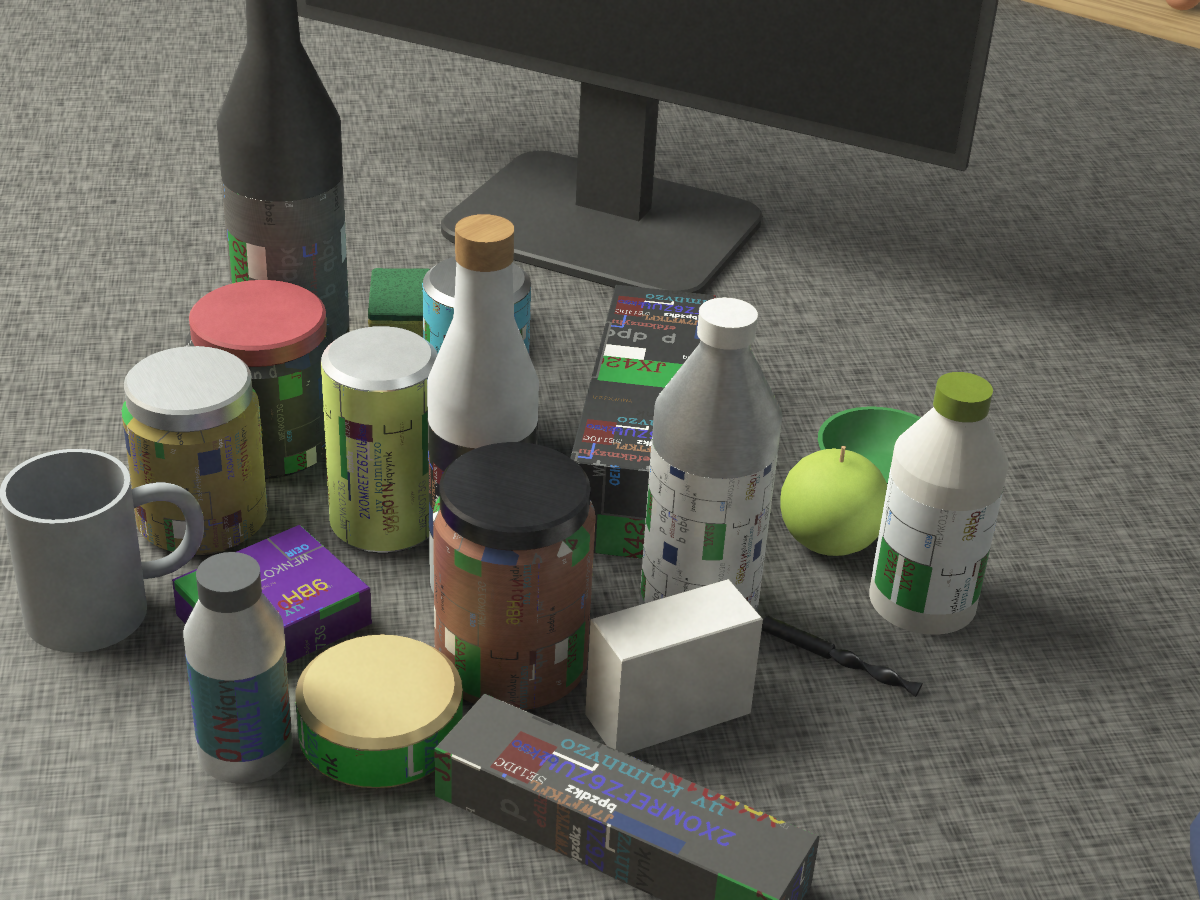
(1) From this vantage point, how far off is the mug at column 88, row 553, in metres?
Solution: about 0.922m
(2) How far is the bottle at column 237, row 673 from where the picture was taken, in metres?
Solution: about 0.841m
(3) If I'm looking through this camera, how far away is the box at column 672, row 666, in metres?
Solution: about 0.890m
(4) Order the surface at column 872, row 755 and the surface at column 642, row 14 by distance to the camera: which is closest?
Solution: the surface at column 872, row 755
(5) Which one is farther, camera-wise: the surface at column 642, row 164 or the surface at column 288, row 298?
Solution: the surface at column 642, row 164
